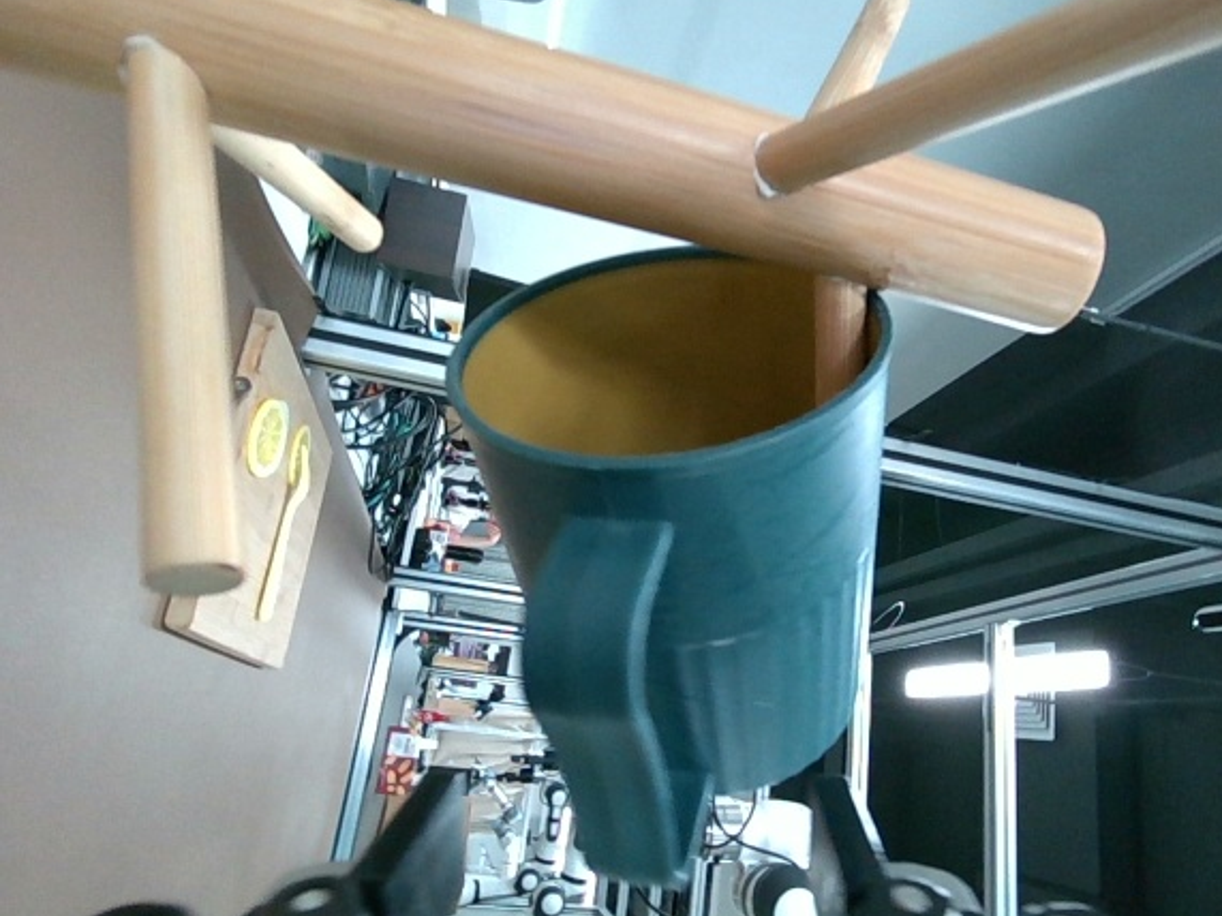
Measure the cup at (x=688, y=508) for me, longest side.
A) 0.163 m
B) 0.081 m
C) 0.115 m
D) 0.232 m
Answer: C) 0.115 m
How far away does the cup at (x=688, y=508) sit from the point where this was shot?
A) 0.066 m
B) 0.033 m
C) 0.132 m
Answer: C) 0.132 m
